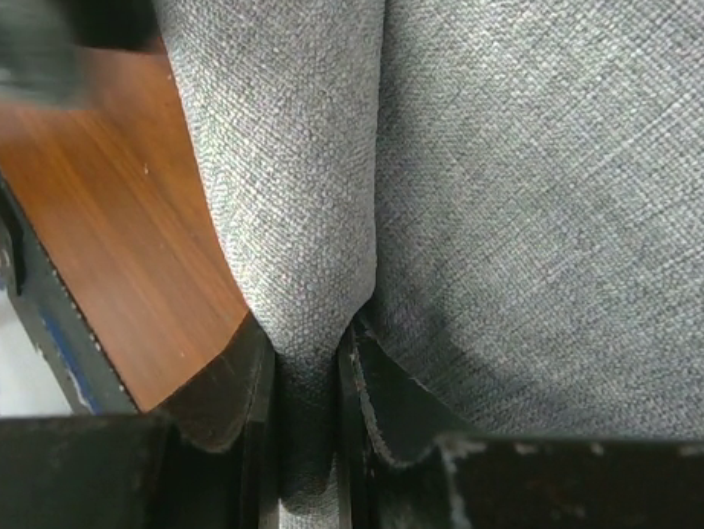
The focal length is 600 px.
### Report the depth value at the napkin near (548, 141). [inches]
3.9 inches

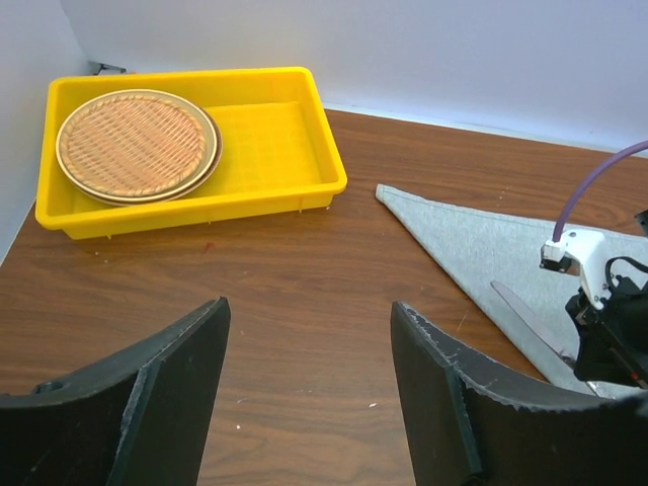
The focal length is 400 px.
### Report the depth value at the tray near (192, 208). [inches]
18.9 inches

